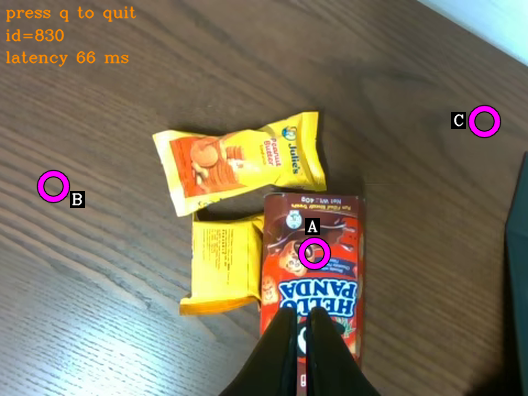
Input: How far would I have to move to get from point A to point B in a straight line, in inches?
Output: 8.2 inches
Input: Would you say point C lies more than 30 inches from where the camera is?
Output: no
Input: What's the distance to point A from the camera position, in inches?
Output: 10.2 inches
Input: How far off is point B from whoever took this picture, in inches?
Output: 11.5 inches
